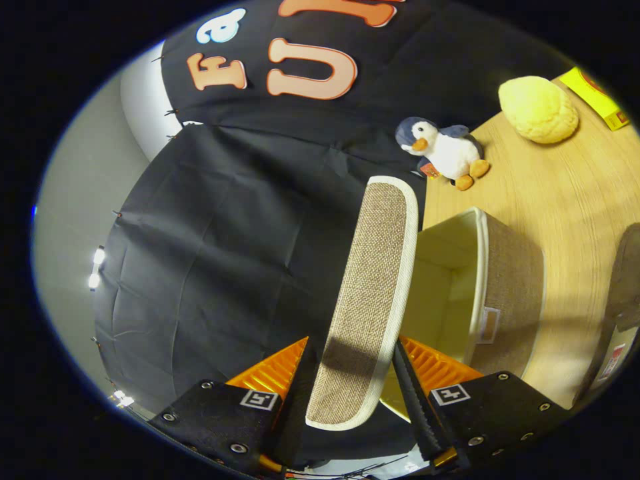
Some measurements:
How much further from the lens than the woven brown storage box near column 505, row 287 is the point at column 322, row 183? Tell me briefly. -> The point at column 322, row 183 is 76.7 cm farther back.
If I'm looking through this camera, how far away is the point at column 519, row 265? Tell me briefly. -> I'd say 16.7 cm.
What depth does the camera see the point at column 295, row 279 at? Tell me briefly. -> Estimated at 79.8 cm.
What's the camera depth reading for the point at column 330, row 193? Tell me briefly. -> The point at column 330, row 193 sits about 91.9 cm away.
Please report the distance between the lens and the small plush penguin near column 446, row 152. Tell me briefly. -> Approximately 38.7 cm.
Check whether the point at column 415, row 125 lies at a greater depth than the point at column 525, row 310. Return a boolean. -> true
